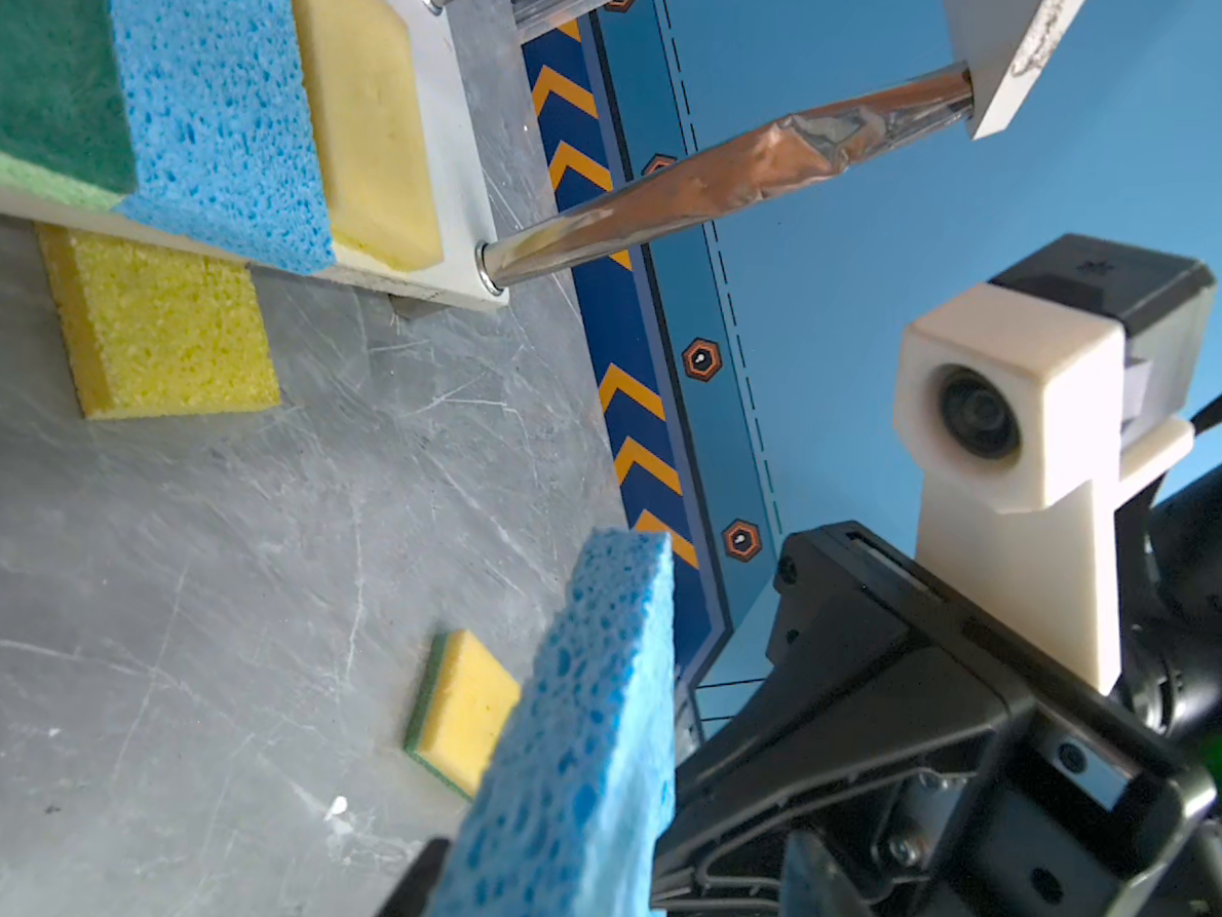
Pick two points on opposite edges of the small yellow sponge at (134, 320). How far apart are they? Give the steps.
True size ~ 7.5 cm
Endpoints: (65, 337), (254, 291)
Size in pixels = sqrt((254 - 65)**2 + (337 - 291)**2) = 195 px
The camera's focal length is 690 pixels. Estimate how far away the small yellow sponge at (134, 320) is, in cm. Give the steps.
Depth = focal length * true size / size in pixels = 690 * 7.5 / 195 = 26.5 cm
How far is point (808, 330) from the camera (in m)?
0.746
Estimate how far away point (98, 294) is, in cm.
24.3
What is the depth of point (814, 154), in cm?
35.2
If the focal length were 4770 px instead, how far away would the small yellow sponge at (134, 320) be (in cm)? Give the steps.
Depth = focal length * true size / size in pixels = 4770 * 7.5 / 195 = 183.5 cm
